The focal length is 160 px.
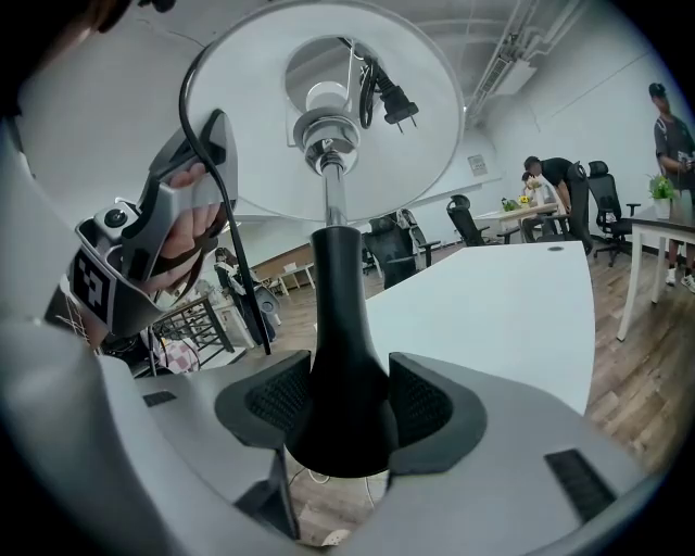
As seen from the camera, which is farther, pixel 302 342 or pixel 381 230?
pixel 302 342

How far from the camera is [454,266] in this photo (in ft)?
2.127

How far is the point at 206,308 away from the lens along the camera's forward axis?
2.015m

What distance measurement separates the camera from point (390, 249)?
1.688 m

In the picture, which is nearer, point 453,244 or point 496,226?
point 496,226

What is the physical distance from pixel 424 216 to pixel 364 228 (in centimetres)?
173.1

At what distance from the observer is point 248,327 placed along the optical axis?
7.606 ft

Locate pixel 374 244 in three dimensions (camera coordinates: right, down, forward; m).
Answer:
(0.258, -0.307, 1.640)

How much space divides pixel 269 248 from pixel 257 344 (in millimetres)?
4014

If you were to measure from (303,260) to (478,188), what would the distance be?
558.7 cm

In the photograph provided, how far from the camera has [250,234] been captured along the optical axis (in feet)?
18.027

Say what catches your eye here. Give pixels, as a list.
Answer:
- socket [325, 126]
- plug [392, 105]
- lamp stem [339, 316]

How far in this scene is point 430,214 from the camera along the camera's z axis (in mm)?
4001

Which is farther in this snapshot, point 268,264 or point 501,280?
point 268,264

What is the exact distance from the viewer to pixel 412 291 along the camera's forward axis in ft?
1.867

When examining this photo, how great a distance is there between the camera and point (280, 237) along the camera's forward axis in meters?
5.264

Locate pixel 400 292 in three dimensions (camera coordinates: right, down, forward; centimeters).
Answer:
(19.3, 6.6, 60.0)

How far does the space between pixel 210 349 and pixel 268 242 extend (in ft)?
13.203
